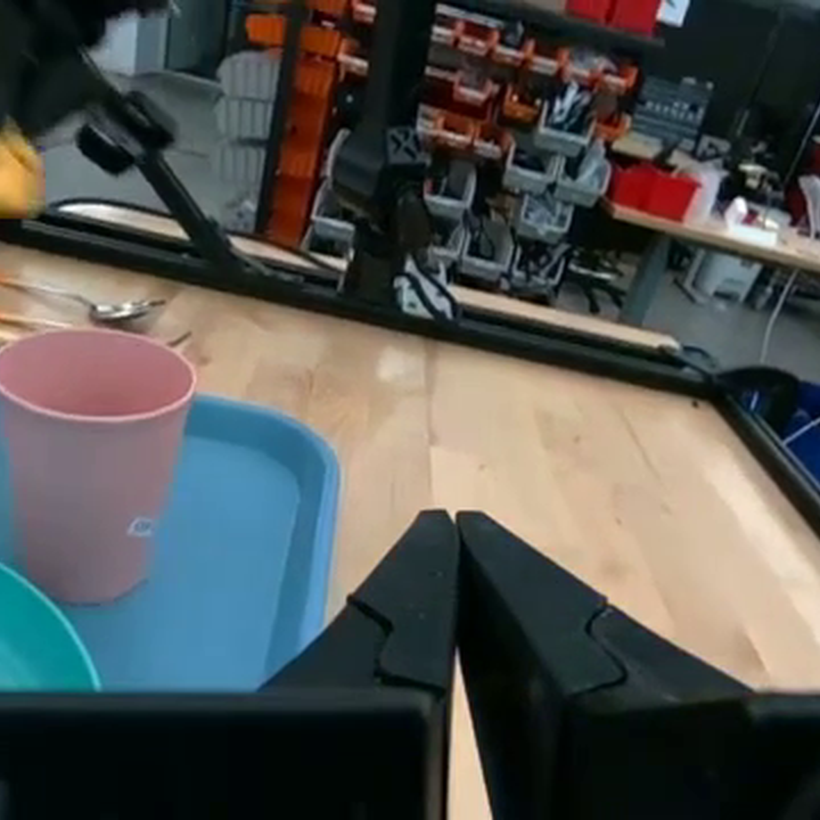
the pink cup aperture needed - 7 cm
true length of the pink cup - 12 cm
the pink cup depth (from camera) - 34 cm
